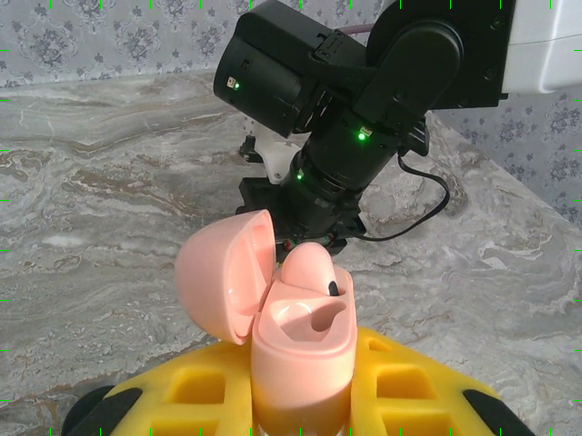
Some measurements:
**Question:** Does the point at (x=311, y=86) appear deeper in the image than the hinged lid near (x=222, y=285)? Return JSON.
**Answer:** {"answer": true}

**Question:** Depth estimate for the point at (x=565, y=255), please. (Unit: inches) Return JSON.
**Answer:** {"answer_in": 20.6}

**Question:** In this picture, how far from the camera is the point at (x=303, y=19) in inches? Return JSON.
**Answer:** {"answer_in": 8.8}

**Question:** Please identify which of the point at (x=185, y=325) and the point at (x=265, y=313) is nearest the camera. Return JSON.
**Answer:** {"answer": "point at (x=265, y=313)"}

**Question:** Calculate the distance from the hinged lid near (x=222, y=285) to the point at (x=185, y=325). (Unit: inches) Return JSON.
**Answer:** {"answer_in": 10.9}

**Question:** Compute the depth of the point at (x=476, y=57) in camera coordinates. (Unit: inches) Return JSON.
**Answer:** {"answer_in": 6.6}

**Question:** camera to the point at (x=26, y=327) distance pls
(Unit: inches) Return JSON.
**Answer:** {"answer_in": 11.0}

